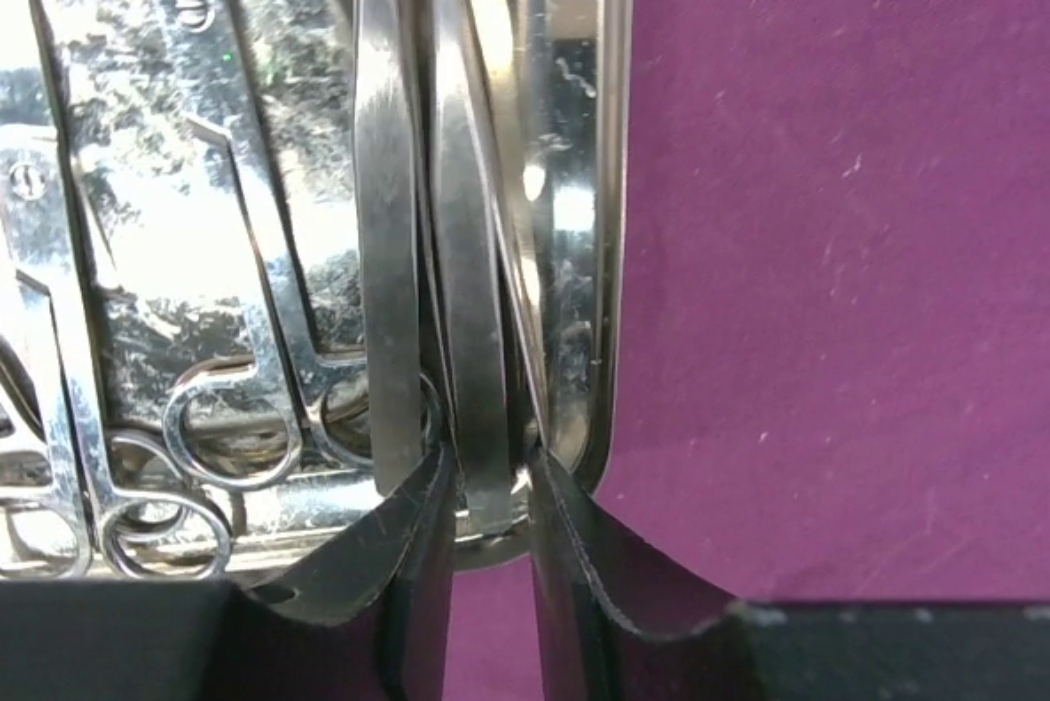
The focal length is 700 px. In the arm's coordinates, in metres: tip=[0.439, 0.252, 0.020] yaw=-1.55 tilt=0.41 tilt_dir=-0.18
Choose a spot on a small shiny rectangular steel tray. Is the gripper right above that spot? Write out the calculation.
Small shiny rectangular steel tray: pixel (176, 201)
Spot straight below the gripper: (490, 465)
Gap right in the image ≈ -0.053 m
Gap up in the image ≈ 0.058 m
Image right, in the arm's axes = (cos(yaw), sin(yaw)) = (cos(-1.55), sin(-1.55)) = (0.021, -1.000)
Image up, in the arm's axes = (-sin(yaw), cos(yaw)) = (1.000, 0.021)
Move = gap right · image right + gap up · image up = -0.053 · (0.021, -1.000) + 0.058 · (1.000, 0.021) = (0.057, 0.054) m
New position = tip + move = (0.439, 0.252) + (0.057, 0.054) = (0.496, 0.306) m
Length of the move = √(0.057² + 0.054²) = 0.079 m
Lined up (within 0.02 m)? 0.079 ≥ 0.02, so no
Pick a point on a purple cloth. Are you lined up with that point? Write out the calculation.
Purple cloth: pixel (834, 398)
Spot straight below the gripper: (490, 465)
Gap right in the image ≈ 0.076 m
Gap up in the image ≈ 0.011 m
Image right, in the arm's axes = (cos(yaw), sin(yaw)) = (cos(-1.55), sin(-1.55)) = (0.021, -1.000)
Image up, in the arm's axes = (-sin(yaw), cos(yaw)) = (1.000, 0.021)
Move = gap right · image right + gap up · image up = 0.076 · (0.021, -1.000) + 0.011 · (1.000, 0.021) = (0.013, -0.076) m
New position = tip + move = (0.439, 0.252) + (0.013, -0.076) = (0.452, 0.176) m
Length of the move = √(0.013² + (-0.076)²) = 0.077 m
Lined up (within 0.02 m)? 0.077 ≥ 0.02, so no
